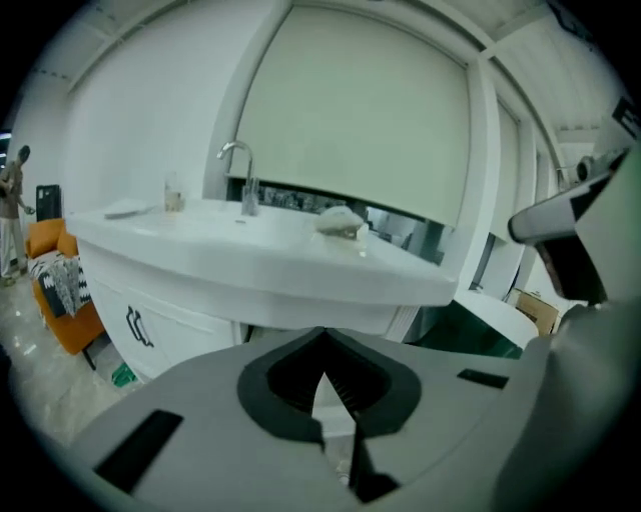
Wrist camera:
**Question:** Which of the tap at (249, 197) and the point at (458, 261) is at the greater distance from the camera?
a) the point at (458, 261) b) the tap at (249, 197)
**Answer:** a)

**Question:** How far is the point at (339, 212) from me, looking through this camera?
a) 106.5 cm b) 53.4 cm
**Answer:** b)

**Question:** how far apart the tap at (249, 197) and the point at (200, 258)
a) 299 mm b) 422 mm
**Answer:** b)

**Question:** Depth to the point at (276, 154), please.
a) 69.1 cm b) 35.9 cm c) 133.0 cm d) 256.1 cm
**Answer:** a)

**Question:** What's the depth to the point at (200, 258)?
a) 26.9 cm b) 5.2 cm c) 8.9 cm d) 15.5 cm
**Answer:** d)

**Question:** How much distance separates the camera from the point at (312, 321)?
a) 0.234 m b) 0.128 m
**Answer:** a)

